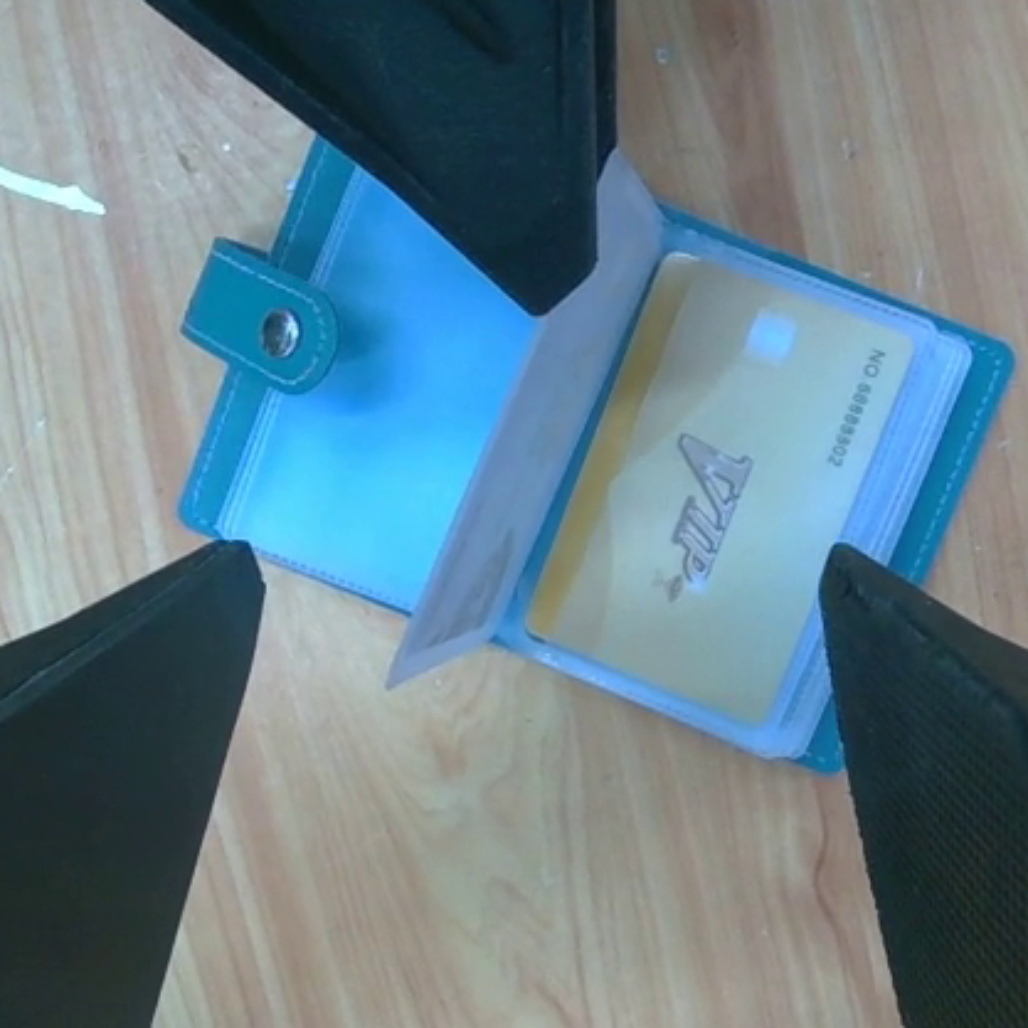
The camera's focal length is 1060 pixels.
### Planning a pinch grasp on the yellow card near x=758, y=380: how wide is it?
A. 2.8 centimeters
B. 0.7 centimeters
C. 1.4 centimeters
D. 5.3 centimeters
D

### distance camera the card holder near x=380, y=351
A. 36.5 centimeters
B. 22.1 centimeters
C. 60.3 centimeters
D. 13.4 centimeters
B

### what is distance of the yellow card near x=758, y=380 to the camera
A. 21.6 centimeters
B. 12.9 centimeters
A

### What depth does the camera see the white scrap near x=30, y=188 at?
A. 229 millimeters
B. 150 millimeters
A

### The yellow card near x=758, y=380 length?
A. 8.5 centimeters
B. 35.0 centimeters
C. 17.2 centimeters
A

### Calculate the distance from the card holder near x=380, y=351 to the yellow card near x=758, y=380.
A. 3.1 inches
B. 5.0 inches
A

